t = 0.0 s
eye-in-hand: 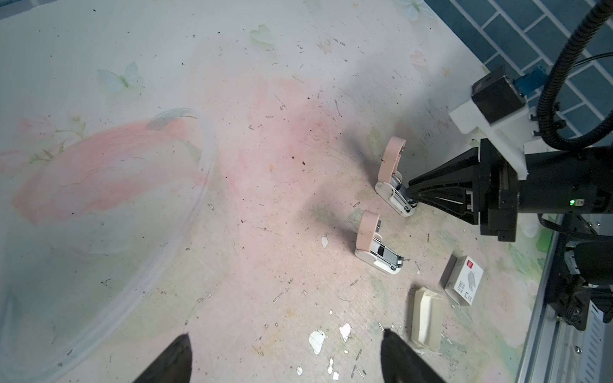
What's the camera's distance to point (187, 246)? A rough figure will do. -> 23 cm
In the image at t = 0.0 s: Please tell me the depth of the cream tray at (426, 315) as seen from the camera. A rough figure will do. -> 29 cm
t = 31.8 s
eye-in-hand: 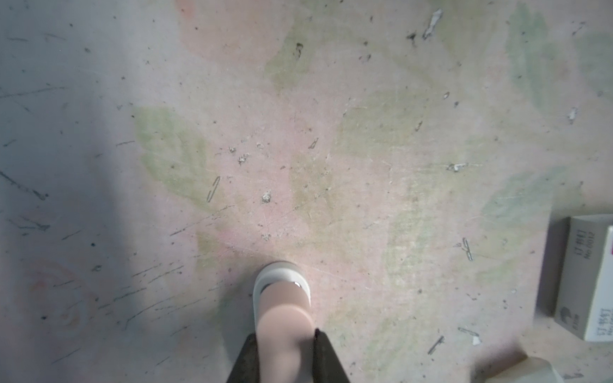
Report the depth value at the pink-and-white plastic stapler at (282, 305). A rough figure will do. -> 8 cm
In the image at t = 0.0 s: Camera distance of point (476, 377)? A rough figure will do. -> 31 cm
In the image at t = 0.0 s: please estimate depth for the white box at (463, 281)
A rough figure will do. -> 33 cm
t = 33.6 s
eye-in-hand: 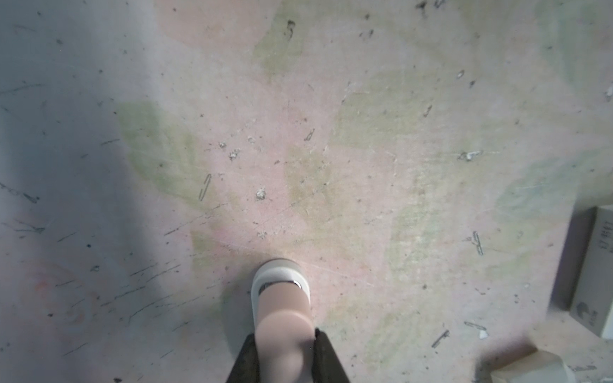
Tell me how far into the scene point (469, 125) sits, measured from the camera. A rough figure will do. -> 10 cm
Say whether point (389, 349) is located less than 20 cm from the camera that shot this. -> yes
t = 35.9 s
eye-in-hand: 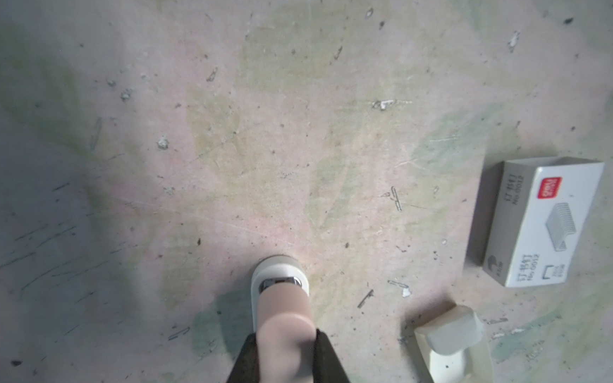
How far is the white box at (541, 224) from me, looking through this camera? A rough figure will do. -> 11 cm
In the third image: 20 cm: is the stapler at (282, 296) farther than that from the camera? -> no
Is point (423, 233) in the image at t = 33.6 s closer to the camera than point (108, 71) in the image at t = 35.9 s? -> no
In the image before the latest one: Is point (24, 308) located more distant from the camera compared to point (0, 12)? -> yes
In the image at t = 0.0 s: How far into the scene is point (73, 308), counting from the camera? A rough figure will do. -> 18 cm
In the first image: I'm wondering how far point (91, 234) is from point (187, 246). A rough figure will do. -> 8 cm
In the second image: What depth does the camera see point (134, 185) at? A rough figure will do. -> 10 cm
